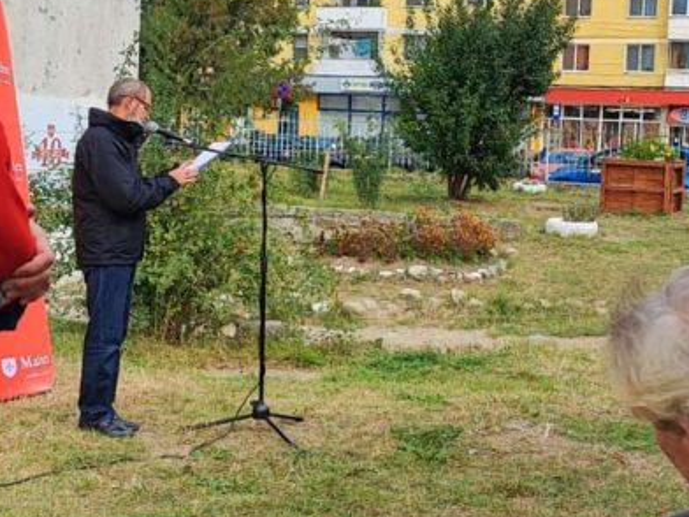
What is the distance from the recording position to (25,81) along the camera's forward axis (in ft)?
36.7

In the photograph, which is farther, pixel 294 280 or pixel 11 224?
pixel 294 280

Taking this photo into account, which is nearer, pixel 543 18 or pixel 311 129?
pixel 543 18

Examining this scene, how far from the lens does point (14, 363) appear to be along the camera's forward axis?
735 centimetres

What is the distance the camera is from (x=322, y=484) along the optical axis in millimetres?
5693

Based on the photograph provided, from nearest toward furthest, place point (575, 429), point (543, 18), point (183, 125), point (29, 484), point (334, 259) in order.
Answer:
1. point (29, 484)
2. point (575, 429)
3. point (183, 125)
4. point (334, 259)
5. point (543, 18)

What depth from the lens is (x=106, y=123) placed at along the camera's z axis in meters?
6.31

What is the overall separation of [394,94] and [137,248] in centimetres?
2165

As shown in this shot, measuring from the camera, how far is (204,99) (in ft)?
29.4

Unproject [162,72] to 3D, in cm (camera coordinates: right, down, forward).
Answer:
(-129, -132, 905)

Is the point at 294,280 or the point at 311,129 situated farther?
the point at 311,129

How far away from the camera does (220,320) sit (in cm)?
936

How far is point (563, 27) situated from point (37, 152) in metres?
20.1

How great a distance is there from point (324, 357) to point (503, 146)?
17.4m

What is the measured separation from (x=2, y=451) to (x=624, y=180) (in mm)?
19598

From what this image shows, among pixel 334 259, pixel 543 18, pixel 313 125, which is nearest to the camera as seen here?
pixel 334 259

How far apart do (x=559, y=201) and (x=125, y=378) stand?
68.6ft

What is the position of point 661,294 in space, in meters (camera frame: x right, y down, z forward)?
(0.51, 0.06, 1.99)

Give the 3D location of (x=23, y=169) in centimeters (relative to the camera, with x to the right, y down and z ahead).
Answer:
(-186, -52, 752)

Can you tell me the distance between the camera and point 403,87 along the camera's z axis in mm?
27356

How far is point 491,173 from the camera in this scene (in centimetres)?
2619

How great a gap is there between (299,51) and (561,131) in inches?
505

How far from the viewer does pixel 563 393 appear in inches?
311
